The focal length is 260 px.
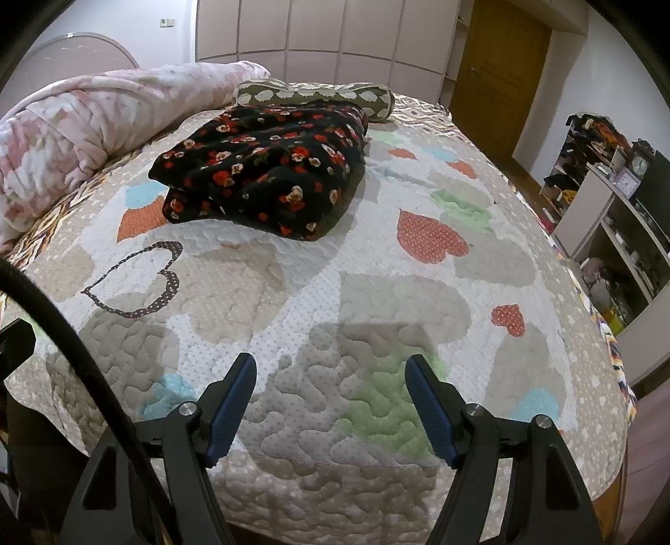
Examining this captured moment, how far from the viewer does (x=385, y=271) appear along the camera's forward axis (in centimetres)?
24.5

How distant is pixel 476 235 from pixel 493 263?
0.051 m

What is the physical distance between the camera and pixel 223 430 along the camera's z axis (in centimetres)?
7.2

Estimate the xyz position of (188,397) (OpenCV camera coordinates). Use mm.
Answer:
(-101, 77, 151)

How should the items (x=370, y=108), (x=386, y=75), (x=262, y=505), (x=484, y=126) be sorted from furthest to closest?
(x=484, y=126) > (x=386, y=75) > (x=370, y=108) > (x=262, y=505)

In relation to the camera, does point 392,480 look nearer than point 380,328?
Yes

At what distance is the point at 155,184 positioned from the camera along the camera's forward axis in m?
0.330

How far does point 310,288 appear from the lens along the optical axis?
223 millimetres

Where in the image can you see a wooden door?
[498,71]

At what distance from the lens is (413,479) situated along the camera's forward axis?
13.9 centimetres

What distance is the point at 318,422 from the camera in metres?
0.158

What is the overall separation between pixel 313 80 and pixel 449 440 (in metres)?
2.370

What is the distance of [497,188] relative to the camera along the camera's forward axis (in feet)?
1.406

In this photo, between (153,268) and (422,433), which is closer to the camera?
(422,433)

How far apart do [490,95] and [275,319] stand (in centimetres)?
323.1

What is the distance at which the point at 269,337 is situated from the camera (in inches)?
7.46

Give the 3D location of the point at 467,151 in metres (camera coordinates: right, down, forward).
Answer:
(0.382, -0.381, 0.570)

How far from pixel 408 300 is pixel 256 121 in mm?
295
